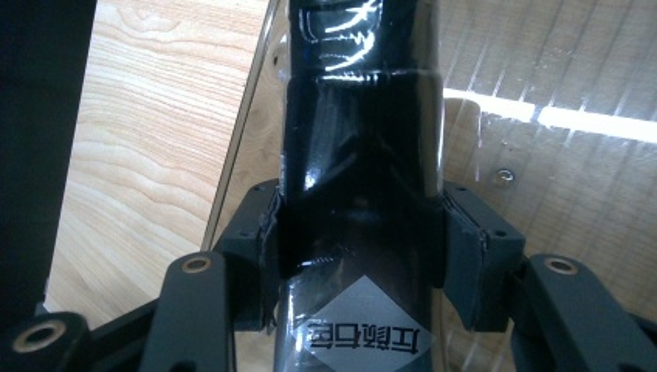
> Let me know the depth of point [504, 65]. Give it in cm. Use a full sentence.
As far as I can tell, point [504, 65] is 13.6 centimeters from the camera.
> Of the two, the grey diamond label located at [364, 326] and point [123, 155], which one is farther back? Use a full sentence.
Comparing the grey diamond label located at [364, 326] with point [123, 155], the object at greater depth is point [123, 155].
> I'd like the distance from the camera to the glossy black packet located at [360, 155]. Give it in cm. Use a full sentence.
Looking through the camera, the glossy black packet located at [360, 155] is about 7.8 centimeters away.
